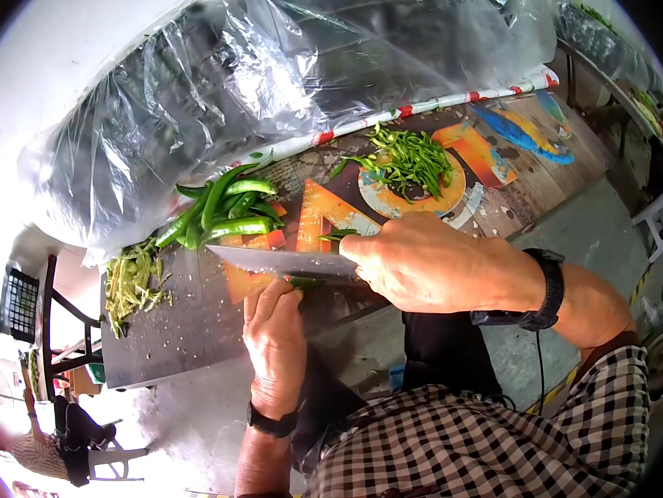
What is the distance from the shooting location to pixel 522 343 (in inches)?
30.04

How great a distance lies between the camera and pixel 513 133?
327 millimetres

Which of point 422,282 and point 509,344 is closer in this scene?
point 422,282

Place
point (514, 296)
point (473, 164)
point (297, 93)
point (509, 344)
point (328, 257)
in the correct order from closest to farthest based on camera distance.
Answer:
point (514, 296) < point (328, 257) < point (297, 93) < point (473, 164) < point (509, 344)

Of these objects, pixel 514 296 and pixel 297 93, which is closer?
pixel 514 296

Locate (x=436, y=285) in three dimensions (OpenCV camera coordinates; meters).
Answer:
(0.068, 0.023, 0.155)

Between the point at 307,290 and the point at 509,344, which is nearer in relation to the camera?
the point at 307,290

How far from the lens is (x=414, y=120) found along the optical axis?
37.3 cm

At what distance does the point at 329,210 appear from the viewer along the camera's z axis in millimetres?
340

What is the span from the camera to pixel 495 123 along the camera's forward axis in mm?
341

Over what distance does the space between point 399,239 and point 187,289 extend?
1.065 ft

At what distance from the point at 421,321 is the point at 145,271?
0.55 meters

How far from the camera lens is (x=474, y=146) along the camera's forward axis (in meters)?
0.33

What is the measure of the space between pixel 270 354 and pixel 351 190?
234 mm

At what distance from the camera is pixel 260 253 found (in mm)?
234

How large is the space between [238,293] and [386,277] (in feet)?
0.74

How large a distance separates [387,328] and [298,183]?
803mm

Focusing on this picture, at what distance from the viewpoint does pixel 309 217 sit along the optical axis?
0.34 metres

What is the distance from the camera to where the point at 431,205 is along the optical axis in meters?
0.31

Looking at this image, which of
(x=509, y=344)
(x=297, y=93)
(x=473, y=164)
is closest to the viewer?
(x=297, y=93)

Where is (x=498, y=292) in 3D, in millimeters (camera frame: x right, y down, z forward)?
(108, 27, 137)

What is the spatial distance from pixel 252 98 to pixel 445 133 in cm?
30.0

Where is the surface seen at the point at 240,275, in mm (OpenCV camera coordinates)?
(-124, 35, 332)
